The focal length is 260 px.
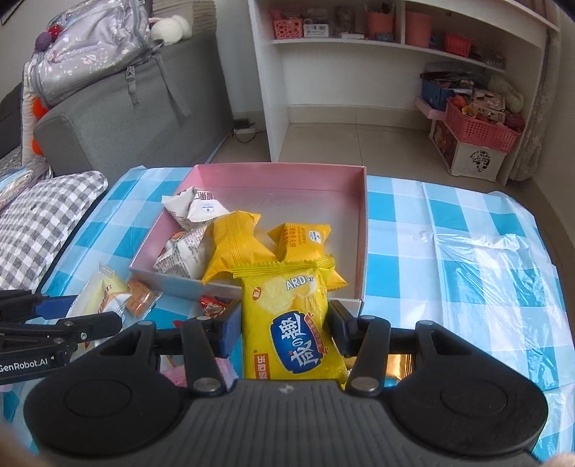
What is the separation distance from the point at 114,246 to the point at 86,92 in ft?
1.21

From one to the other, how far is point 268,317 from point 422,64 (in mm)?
1289

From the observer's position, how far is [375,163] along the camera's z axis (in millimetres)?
961

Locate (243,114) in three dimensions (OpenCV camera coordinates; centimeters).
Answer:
(-19.9, -62.3, 117.1)

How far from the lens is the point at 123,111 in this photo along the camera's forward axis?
0.49 m

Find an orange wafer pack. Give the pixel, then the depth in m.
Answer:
[142,300], 0.270 m

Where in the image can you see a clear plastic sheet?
(496, 266)

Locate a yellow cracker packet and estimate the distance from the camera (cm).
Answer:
(288, 323), 12.3 cm

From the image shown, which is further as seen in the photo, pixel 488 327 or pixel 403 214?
pixel 403 214

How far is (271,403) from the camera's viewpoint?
0.166 feet

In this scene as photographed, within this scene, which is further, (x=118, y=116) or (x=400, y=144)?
(x=400, y=144)

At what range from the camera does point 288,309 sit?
12.8 cm

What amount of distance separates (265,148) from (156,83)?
1.895 feet

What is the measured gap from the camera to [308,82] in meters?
1.06

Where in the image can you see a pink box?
[363,230]

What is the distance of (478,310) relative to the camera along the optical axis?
23.3 centimetres

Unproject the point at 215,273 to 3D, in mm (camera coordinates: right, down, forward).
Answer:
(-65, 27, 245)

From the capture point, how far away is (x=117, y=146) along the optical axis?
50.2 centimetres

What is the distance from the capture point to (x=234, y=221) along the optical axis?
0.926 ft

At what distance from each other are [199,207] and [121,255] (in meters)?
0.15

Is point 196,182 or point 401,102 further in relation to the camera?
point 401,102
